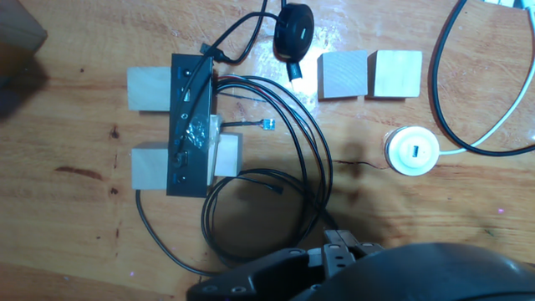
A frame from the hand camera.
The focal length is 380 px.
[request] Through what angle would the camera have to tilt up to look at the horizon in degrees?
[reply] 83 deg
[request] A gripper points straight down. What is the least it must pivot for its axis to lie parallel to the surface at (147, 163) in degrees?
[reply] 87 deg
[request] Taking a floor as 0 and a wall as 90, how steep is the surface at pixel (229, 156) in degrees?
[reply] 4 deg
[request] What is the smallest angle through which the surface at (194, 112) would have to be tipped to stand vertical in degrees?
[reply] 86 deg
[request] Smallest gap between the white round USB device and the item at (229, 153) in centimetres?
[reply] 17.3 centimetres
